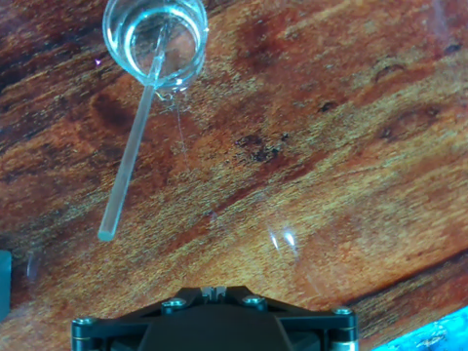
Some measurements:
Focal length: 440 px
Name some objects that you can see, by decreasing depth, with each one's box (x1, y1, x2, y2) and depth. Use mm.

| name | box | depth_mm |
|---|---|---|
| clear glass beaker | [103, 0, 209, 90] | 431 |
| glass stirring rod | [98, 22, 171, 241] | 263 |

